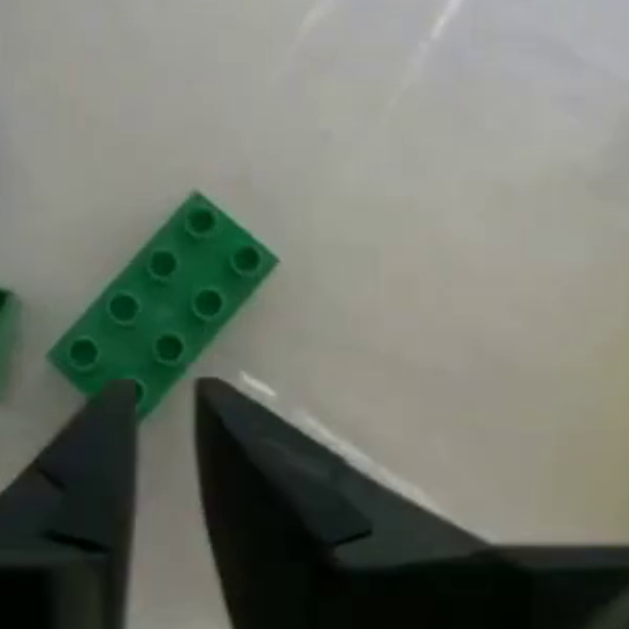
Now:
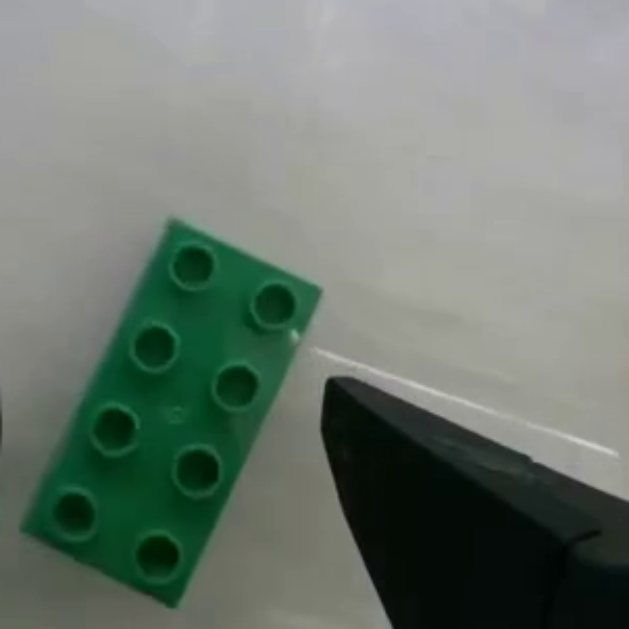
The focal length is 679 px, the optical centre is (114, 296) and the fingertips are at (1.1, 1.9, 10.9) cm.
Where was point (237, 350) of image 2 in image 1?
[214, 280]
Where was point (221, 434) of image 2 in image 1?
[190, 330]
